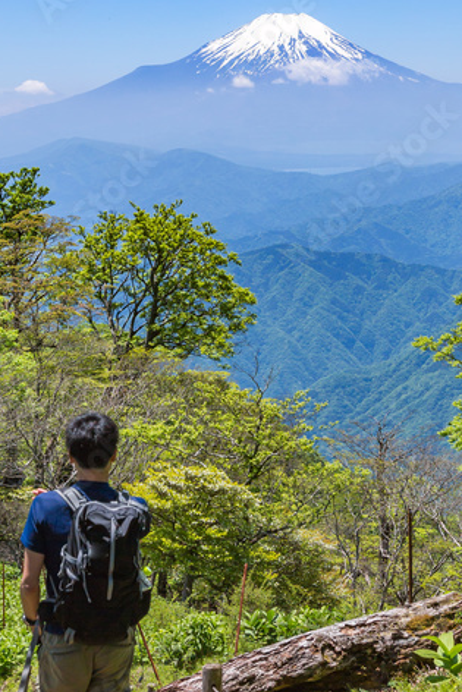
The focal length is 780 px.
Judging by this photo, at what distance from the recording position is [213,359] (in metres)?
29.0

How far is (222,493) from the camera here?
16.6 meters

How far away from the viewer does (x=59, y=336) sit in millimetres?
25466

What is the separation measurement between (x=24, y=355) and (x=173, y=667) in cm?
1075

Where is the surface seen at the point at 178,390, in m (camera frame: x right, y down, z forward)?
(-1.44, 1.14, 21.35)

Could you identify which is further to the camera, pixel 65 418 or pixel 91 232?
pixel 91 232

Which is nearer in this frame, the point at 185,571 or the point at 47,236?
the point at 185,571

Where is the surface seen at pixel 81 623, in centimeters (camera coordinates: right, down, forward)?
(-69, 124, 373)

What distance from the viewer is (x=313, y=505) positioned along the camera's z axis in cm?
1992

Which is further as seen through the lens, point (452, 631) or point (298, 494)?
point (298, 494)

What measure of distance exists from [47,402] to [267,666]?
12.8 meters

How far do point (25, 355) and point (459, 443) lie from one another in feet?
38.5

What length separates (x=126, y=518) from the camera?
3685 millimetres

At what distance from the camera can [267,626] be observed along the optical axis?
11.8m

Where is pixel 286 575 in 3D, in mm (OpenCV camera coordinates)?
(1215, 5045, 18489)

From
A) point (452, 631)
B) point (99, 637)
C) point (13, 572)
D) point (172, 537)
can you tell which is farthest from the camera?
point (13, 572)

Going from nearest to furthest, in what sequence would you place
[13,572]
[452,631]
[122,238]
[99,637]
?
1. [99,637]
2. [452,631]
3. [13,572]
4. [122,238]

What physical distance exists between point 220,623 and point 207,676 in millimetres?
8747

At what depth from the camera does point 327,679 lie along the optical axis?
770cm

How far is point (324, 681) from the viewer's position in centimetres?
769

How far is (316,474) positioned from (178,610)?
6.51 meters

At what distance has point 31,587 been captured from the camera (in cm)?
384

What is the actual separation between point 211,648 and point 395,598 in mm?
10185
